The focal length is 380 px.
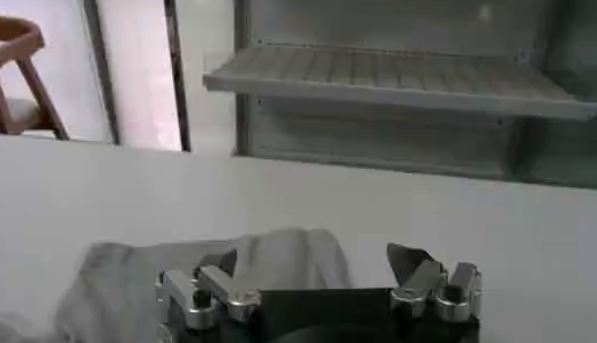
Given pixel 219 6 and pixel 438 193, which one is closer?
pixel 438 193

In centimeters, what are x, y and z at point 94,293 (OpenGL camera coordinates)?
(-12.4, -7.4, -23.2)

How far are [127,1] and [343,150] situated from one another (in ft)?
3.354

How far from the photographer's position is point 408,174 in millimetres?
379

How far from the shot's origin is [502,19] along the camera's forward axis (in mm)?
1095

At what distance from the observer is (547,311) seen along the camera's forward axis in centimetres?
22.9

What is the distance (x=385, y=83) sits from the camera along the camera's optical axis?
0.898 m

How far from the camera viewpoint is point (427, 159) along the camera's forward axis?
1.285 m

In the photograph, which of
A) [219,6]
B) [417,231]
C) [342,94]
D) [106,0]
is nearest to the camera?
[417,231]

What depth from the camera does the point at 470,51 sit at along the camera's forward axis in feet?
3.778

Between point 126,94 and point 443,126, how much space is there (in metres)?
1.310

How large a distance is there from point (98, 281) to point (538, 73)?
1162 millimetres

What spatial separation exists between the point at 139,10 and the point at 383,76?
1074 millimetres

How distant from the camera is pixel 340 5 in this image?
1.150m

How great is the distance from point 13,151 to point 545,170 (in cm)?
117.6

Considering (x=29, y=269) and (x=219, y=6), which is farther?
(x=219, y=6)

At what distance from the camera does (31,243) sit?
0.896 ft

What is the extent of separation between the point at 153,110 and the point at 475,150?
51.47 inches

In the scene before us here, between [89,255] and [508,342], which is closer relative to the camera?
[508,342]

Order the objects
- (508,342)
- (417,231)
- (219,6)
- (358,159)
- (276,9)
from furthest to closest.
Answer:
(358,159), (276,9), (219,6), (417,231), (508,342)

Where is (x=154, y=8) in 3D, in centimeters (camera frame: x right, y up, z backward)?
(-55.6, 62.7, -148.5)

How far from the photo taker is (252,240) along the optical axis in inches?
11.10

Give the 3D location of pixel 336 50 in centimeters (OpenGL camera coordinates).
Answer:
(11.8, 37.3, -117.9)
